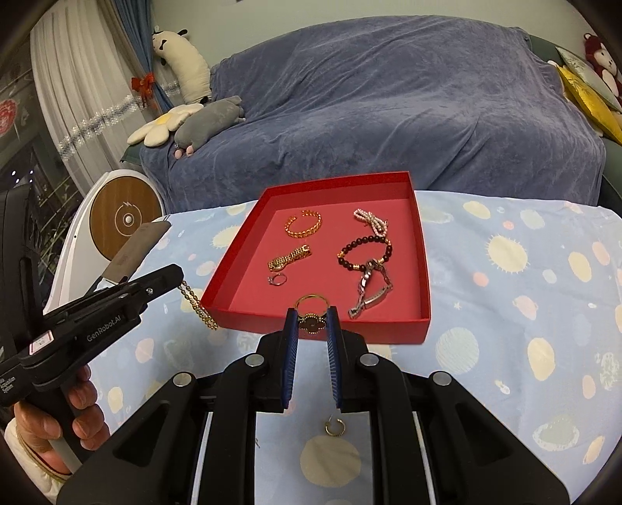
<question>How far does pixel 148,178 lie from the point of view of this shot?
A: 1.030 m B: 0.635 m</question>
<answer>A</answer>
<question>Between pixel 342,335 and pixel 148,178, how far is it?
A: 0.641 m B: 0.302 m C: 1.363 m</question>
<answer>C</answer>
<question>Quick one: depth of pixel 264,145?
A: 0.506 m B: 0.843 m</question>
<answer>B</answer>
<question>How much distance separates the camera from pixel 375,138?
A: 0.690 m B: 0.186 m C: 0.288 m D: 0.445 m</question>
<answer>A</answer>
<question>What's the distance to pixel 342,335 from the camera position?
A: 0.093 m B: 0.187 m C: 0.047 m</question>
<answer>A</answer>
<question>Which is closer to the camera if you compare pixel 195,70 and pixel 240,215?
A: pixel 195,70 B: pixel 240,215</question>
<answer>B</answer>
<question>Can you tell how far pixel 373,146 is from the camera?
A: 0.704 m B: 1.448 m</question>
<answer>A</answer>
